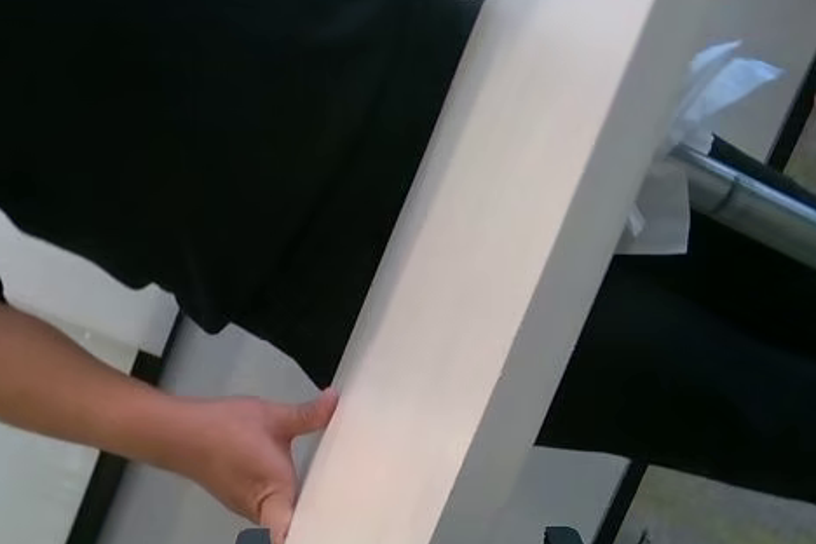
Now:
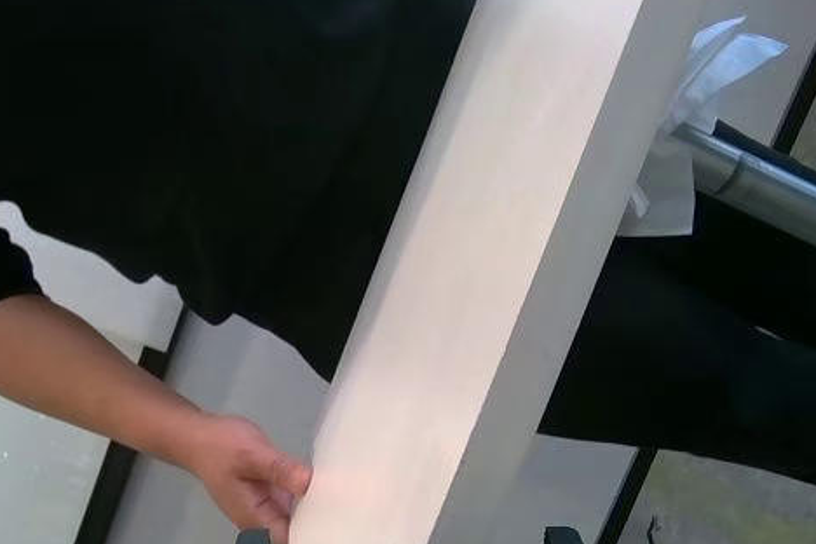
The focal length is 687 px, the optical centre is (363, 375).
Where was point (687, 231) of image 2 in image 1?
[682, 250]
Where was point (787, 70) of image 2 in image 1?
[781, 91]
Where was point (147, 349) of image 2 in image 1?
[141, 353]
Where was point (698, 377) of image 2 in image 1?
[691, 392]
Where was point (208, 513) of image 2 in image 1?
[199, 519]
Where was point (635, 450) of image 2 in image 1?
[626, 464]
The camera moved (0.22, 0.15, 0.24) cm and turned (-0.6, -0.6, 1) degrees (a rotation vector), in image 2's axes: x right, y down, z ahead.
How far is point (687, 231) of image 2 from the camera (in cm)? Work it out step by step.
In image 1: (682, 250)
Lens distortion: small
Corrected for the turn = (682, 250) rotated by (0.6, 0.6, -1) degrees = (689, 236)
Disparity in y = 236 - 231 = 5 px, too small to triangulate
Estimated depth ≈ 33.9 cm
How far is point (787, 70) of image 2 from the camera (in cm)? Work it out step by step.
In image 1: (781, 91)
Lens distortion: small
Corrected for the turn = (781, 91) rotated by (0.6, 0.6, -1) degrees = (788, 73)
Disparity in y = 73 - 70 = 3 px, too small to triangulate
Estimated depth ≈ 132.4 cm
